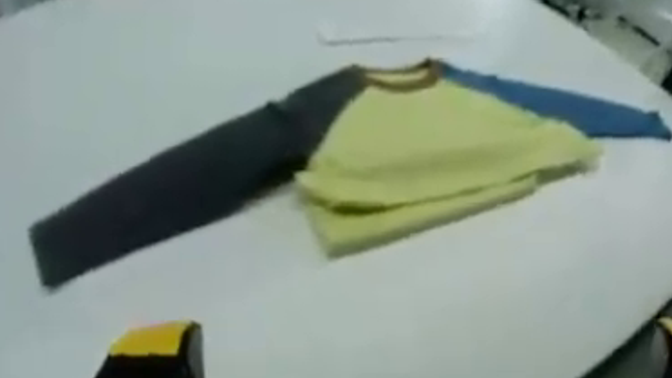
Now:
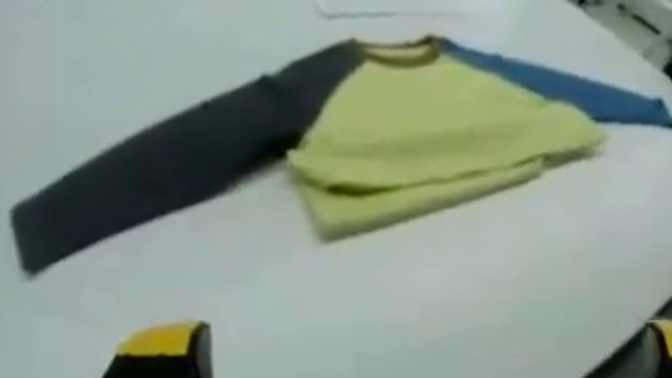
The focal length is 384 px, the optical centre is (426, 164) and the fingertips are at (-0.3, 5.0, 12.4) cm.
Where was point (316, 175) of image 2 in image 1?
[323, 196]
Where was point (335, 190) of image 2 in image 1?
[341, 210]
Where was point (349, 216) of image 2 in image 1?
[354, 233]
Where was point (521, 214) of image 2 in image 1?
[518, 228]
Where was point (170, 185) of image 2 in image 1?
[183, 206]
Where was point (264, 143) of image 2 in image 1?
[272, 166]
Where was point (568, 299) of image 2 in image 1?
[564, 305]
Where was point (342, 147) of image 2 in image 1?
[348, 169]
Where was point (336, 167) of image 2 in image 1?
[342, 187]
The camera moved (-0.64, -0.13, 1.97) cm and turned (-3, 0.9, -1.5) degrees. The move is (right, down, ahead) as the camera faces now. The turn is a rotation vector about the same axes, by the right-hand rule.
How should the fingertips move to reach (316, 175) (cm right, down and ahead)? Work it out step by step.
In image 1: (323, 196)
Lens distortion: small
With the camera's turn undone = (323, 196) rotated by (3, -0.9, 1.5) degrees = (316, 173)
Parallax in y = 173 - 175 = -2 px, too small to triangulate
Depth by eye: about 30.9 cm
Right of the camera: about -9.1 cm
Down from the camera: about 0.9 cm
Offset = (right, down, depth) - fingertips = (-9.1, 0.9, 30.9) - (-0.3, 5.0, 12.4) = (-8.8, -4.1, 18.5) cm
Between the fingers? no
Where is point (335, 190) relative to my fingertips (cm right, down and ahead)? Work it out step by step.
In image 1: (341, 210)
Lens distortion: small
With the camera's turn undone = (341, 210) rotated by (3, -0.9, 1.5) degrees = (334, 188)
Parallax in y = 188 - 190 = -2 px, too small to triangulate
Depth by eye: about 31.1 cm
Right of the camera = (x - centre x) * depth / focal length = (335 - 426) * 31.1 / 384 = -7.4 cm
Down from the camera = (y - centre y) * depth / focal length = (190 - 164) * 31.1 / 384 = 2.1 cm
Offset = (right, down, depth) - fingertips = (-7.4, 2.1, 31.1) - (-0.3, 5.0, 12.4) = (-7.1, -2.9, 18.7) cm
Between the fingers? no
